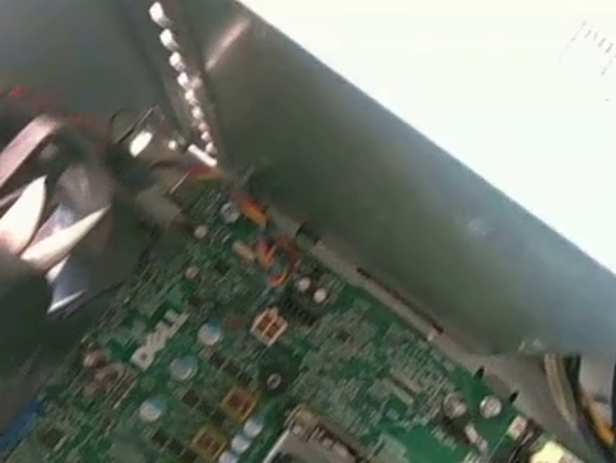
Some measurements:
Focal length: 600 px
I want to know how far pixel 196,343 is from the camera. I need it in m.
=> Depth: 0.242 metres.
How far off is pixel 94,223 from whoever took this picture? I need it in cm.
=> The depth is 17.5 centimetres.
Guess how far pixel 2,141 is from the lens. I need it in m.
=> About 0.112 metres.
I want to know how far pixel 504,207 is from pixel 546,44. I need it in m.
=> My estimate is 0.032 metres.
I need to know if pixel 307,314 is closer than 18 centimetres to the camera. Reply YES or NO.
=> NO
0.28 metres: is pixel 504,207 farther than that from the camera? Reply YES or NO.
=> NO
